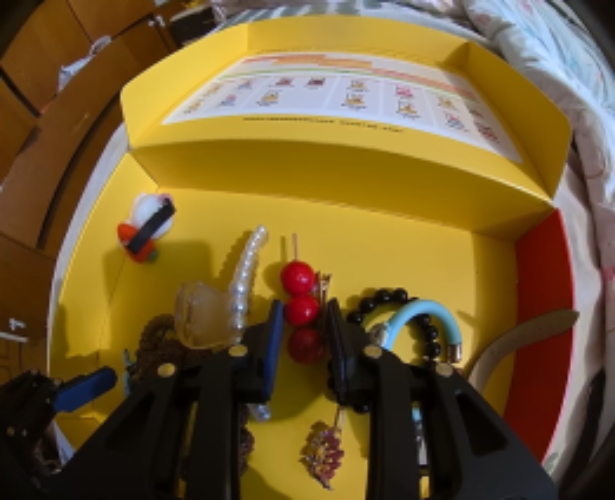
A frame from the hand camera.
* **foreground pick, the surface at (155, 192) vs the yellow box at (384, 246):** The yellow box at (384, 246)
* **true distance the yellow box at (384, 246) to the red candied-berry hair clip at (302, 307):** 6.5 centimeters
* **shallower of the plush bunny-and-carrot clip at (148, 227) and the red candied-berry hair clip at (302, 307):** The red candied-berry hair clip
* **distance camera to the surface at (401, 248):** 14.1 centimeters
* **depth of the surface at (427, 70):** 18.1 centimeters
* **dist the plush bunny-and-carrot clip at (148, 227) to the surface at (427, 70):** 30.7 centimeters
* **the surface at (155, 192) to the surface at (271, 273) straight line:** 15.1 centimeters
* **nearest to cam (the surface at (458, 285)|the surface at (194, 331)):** The surface at (194, 331)
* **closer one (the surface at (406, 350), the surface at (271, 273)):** The surface at (406, 350)
